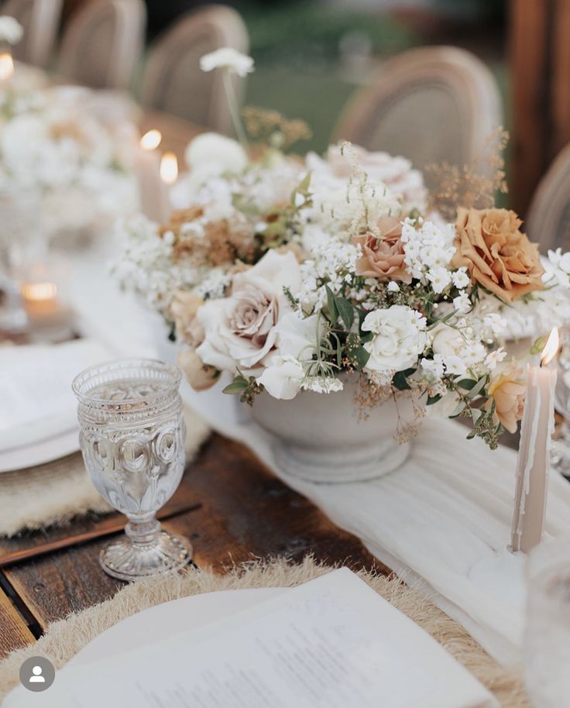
Operator: How long is the candle in background at (534, 451), measured along its longest visible side?
Robot: About 15.9 centimeters, I think.
Operator: check: width of the ornate glass goblet < 20 centimeters? Yes or no?
Robot: yes
Operator: Tell me if the candle in background at (534, 451) would slide into a 5 centimeters opening without touching the sides. Yes or no?
Robot: yes
Operator: longest dimension the goblet foot
Robot: Somewhere around 7.2 centimeters.
Operator: Next: overall length of the white rose at (248, 314).
Robot: 10.8 centimeters or so.
Operator: What's the physical length of the ornate glass goblet?
Robot: About 16.5 centimeters.
Operator: Kindly provide the distance between the candle in background at (534, 451) and the white rose at (248, 314).
Robot: approx 25.2 centimeters
